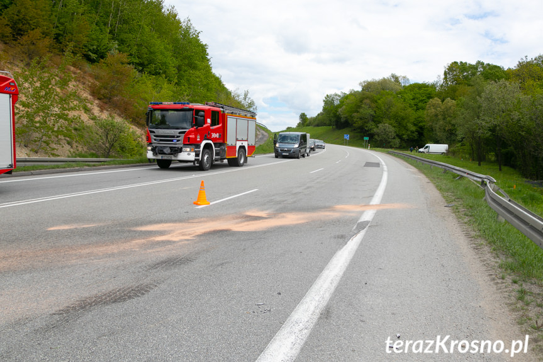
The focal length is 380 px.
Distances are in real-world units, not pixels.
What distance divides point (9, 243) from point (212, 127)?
45.3 ft

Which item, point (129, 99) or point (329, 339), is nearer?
point (329, 339)

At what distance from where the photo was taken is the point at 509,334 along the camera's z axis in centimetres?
317

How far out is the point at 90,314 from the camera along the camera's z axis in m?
3.26

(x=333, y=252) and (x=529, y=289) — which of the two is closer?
(x=529, y=289)

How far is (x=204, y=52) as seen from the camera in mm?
55625

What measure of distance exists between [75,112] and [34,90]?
7.00 metres

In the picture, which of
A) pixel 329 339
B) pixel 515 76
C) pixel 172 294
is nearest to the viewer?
pixel 329 339

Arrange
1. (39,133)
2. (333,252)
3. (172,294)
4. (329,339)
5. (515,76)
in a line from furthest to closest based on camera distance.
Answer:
(515,76)
(39,133)
(333,252)
(172,294)
(329,339)

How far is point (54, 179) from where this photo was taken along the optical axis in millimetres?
12578

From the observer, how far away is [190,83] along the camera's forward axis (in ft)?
151

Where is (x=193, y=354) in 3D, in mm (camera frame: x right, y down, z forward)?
(-563, 1249, 2719)

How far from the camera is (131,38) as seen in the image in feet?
135

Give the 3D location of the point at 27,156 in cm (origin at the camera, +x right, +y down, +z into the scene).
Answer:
(-1342, -135, 2077)

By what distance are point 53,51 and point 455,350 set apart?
112ft

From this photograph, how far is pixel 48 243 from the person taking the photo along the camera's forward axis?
5.29 m

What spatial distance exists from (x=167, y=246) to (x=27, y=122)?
1886 cm

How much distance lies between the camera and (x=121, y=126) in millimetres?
23750

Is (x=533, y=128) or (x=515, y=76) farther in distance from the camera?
(x=515, y=76)

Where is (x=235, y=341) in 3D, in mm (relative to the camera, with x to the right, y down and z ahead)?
(-282, 1239, 2910)

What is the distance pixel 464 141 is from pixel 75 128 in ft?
154

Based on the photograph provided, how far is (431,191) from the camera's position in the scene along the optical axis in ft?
42.8

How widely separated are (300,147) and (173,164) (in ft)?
48.0
